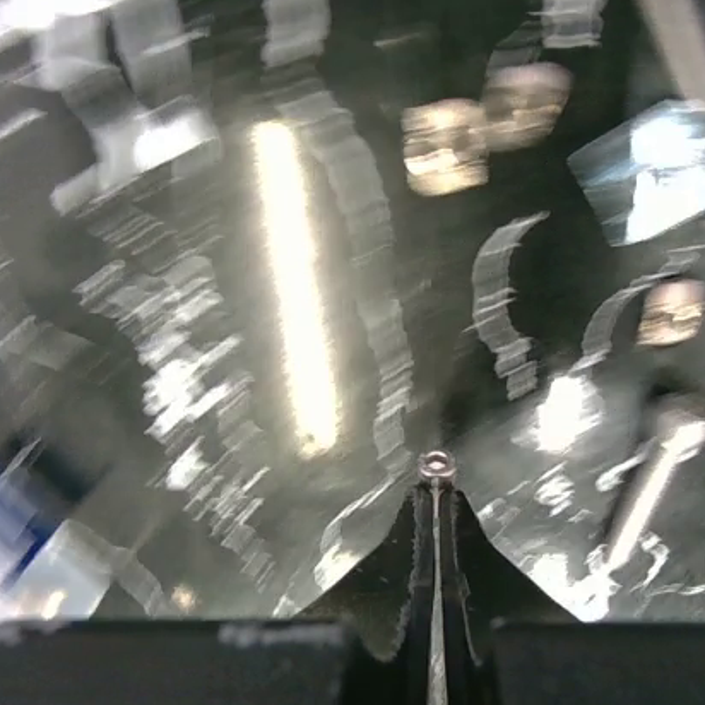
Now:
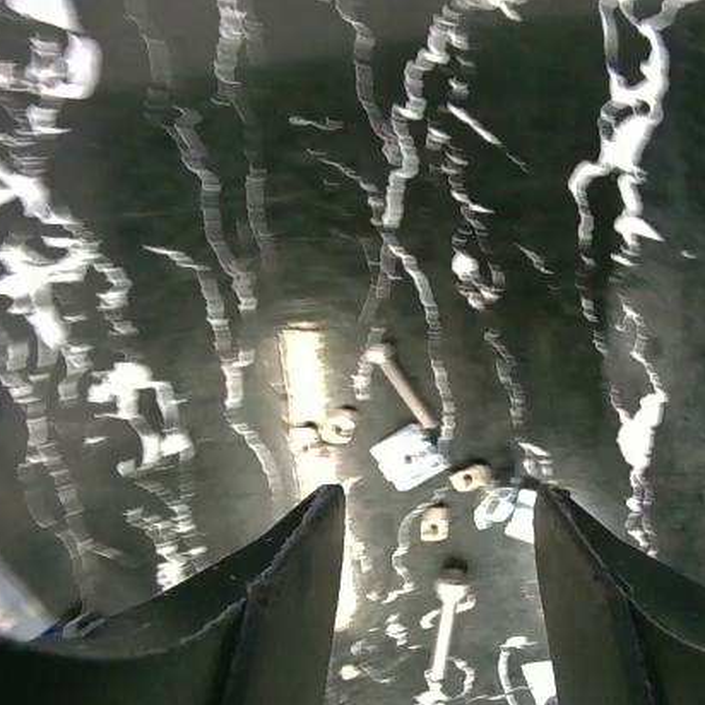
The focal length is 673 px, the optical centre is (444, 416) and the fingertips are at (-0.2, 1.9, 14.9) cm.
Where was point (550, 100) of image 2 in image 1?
out of view
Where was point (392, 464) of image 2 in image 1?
[615, 189]
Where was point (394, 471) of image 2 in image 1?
[618, 203]
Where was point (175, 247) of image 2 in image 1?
out of view
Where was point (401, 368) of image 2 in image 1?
out of view
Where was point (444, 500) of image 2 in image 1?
[691, 268]
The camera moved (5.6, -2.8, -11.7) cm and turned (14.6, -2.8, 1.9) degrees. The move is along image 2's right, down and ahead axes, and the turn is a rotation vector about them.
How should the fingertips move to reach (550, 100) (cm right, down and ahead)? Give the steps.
In image 1: out of view, so can't triangulate
Estimated depth ≈ 20.9 cm
Right of the camera = (x − centre x) × depth ÷ focal length = (550 − 444) × 20.9 ÷ 673 = 3.3 cm
Down from the camera = (y − centre y) × depth ÷ focal length = (100 − 416) × 20.9 ÷ 673 = -9.8 cm
Offset = (right, down, depth) − fingertips = (3.3, -9.8, 20.9) − (-0.2, 1.9, 14.9) = (3.5, -11.7, 6.0) cm
If I closed now, would that point be between the fingertips? no
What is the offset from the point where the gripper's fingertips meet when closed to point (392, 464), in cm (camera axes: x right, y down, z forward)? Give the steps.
In image 1: (615, 189)
Lens distortion: small
Without the rotation = (615, 189) rotated by (-14.6, 2.8, -1.9) degrees = (636, 361)
Shift in x = 636 − 392 = 244 px
Pixels from centre = 636 − 444 = 192 px
Depth = (focal length × move right − pixels from centre × move ahead) ÷ shift = (673 × 5.6 − 192 × (-11.7)) ÷ 244 = (3768.8 − (-2246.4)) ÷ 244 = 6015.2 ÷ 244 = 24.7 cm
Right of the camera = (x − centre x) × depth ÷ focal length = (392 − 444) × 24.7 ÷ 673 = -1.9 cm
Down from the camera = (y − centre y) × depth ÷ focal length = (464 − 416) × 24.7 ÷ 673 = 1.8 cm
Offset = (right, down, depth) − fingertips = (-1.9, 1.8, 24.7) − (-0.2, 1.9, 14.9) = (-1.7, -0.1, 9.8) cm
If I closed now, would that point be between the fingertips? no
